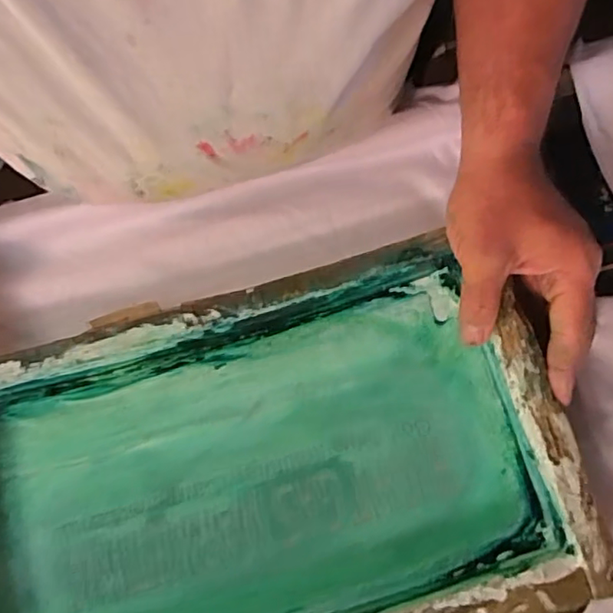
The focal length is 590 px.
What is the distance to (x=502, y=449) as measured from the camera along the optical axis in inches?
15.39

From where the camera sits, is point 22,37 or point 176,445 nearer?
point 22,37

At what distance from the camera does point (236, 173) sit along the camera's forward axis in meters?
0.392

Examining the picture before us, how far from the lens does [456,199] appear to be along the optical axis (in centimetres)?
36.6

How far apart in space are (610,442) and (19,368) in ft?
1.255

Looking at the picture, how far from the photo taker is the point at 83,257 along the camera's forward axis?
44.7cm

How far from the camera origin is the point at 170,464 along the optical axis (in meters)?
0.406

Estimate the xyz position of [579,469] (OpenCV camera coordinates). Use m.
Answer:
(0.164, 0.096, 0.346)

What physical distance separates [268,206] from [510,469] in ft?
0.827

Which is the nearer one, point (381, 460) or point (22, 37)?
point (22, 37)

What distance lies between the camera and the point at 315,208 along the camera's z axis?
44.3 centimetres

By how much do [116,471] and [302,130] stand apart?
0.254 m

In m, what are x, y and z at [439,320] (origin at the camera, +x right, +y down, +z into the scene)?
(0.098, 0.009, 0.420)

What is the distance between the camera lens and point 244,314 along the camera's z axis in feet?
1.276

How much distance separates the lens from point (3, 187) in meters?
1.544

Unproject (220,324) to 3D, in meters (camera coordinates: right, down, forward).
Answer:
(-0.053, 0.011, 0.390)

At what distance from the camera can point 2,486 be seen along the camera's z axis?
1.356ft

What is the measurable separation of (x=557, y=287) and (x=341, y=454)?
17.6 cm

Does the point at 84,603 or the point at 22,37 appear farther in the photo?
the point at 84,603

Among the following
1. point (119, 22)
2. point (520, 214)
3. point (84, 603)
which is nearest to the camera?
point (119, 22)

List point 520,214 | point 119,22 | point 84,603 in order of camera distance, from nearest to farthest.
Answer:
point 119,22
point 520,214
point 84,603

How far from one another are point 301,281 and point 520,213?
14.4 cm

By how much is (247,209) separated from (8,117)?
6.67 inches
